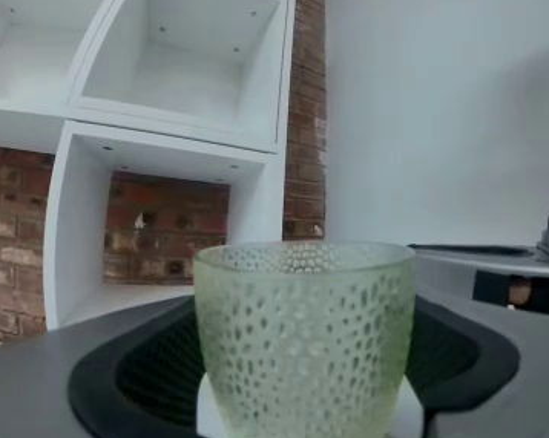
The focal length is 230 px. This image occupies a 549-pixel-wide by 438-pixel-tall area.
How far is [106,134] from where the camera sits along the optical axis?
239mm

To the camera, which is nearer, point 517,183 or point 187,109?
point 517,183

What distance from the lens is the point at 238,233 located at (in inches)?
17.26

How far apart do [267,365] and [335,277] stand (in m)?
0.04

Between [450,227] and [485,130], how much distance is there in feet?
0.67

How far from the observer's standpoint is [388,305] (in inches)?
3.05

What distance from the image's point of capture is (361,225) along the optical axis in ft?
2.00

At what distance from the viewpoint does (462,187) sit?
359 mm

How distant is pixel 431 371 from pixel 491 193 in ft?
1.32

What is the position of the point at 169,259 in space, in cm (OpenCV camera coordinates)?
(-25.7, 10.2, 55.7)

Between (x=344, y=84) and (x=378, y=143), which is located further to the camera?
(x=344, y=84)

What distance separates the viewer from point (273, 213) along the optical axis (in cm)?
32.6

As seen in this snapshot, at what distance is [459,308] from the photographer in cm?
7.7

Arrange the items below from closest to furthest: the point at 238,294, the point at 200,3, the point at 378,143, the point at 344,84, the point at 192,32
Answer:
the point at 238,294 → the point at 200,3 → the point at 192,32 → the point at 378,143 → the point at 344,84

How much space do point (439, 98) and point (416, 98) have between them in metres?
0.06

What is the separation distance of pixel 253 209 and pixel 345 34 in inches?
30.61

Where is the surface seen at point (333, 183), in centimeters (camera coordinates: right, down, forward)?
(18.9, -11.4, 71.8)

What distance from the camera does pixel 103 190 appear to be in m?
0.39

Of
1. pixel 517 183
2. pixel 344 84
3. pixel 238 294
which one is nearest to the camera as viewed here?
pixel 238 294

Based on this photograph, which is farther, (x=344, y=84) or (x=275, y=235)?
(x=344, y=84)

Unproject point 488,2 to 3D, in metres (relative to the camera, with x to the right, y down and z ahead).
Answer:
(0.442, -0.450, 0.232)

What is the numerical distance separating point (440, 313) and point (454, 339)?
0.047ft

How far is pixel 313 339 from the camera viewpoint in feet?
0.24
